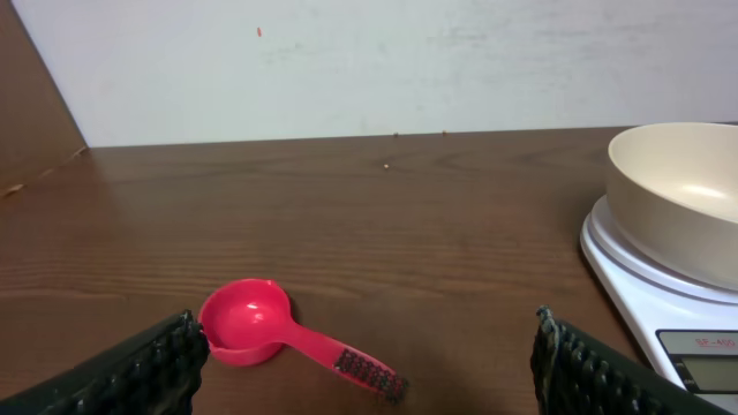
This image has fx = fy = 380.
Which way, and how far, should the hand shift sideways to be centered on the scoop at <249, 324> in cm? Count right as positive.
-9.5
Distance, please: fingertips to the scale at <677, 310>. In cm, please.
27.1
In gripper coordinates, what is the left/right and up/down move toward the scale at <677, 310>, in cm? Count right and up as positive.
[21.3, -10.6]
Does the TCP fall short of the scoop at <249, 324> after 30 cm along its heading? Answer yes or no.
no
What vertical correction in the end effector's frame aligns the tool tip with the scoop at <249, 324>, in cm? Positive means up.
-13.8
